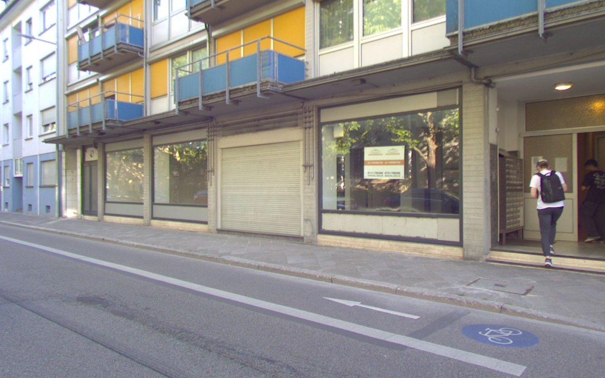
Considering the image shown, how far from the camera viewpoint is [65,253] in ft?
34.4

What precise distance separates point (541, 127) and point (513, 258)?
3.34m

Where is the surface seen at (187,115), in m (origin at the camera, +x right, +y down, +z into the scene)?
(-3.39, -2.10, 12.35)

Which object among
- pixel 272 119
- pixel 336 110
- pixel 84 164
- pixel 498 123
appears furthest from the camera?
pixel 84 164

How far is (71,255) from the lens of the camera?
33.4ft

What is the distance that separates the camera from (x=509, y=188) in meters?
8.37

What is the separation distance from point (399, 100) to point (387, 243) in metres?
3.00

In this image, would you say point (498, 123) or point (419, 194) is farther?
point (419, 194)

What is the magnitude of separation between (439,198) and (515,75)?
9121 mm

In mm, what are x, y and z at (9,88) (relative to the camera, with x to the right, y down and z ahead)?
(-19328, -6441, 27317)

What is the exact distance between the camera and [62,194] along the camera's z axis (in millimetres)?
21030

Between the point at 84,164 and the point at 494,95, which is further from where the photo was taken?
the point at 84,164

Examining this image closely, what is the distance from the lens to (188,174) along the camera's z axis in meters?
21.6

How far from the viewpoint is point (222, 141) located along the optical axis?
42.3 ft

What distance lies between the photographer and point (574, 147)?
9005mm

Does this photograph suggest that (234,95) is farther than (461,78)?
Yes

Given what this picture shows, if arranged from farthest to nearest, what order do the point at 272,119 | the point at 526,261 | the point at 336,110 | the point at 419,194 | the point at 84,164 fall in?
the point at 84,164
the point at 419,194
the point at 272,119
the point at 336,110
the point at 526,261

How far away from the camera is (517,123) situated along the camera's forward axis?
9504mm

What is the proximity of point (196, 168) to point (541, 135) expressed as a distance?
54.5ft

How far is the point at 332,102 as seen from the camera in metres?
10.1

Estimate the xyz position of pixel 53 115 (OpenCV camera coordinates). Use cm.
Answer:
(-1327, -379, 2216)

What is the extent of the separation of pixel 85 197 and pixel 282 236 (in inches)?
502

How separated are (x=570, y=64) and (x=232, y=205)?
9008mm
